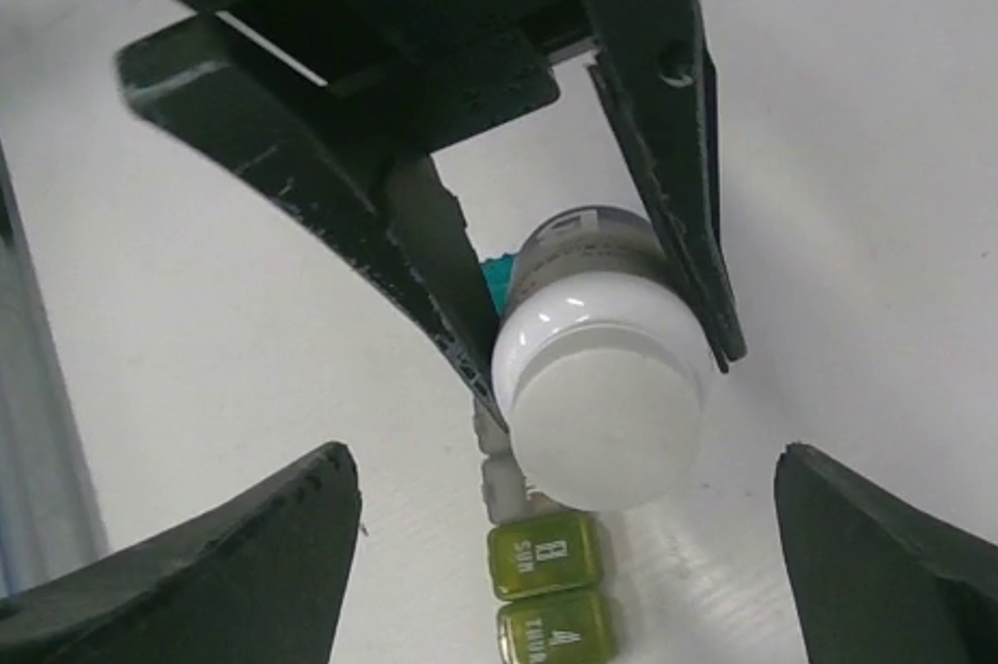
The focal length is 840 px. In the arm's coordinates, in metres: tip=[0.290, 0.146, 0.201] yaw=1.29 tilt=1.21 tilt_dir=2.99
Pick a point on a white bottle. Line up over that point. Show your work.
White bottle: at (604, 367)
Spot straight below the gripper: (605, 482)
Offset right in the image ≈ 0.005 m
Offset up in the image ≈ 0.020 m
Image right, in the arm's axes = (cos(yaw), sin(yaw)) = (cos(1.29), sin(1.29)) = (0.277, 0.961)
Image up, in the arm's axes = (-sin(yaw), cos(yaw)) = (-0.961, 0.277)
Move = offset right × image right + offset up × image up = 0.005 × (0.277, 0.961) + 0.020 × (-0.961, 0.277) = (-0.018, 0.010) m
New position = tip + move = (0.290, 0.146) + (-0.018, 0.010) = (0.272, 0.156) m
Distance to move = √((-0.018)² + 0.010²) = 0.021 m
Already lined up (within 0.02 m)? 0.021 ≥ 0.02, so no
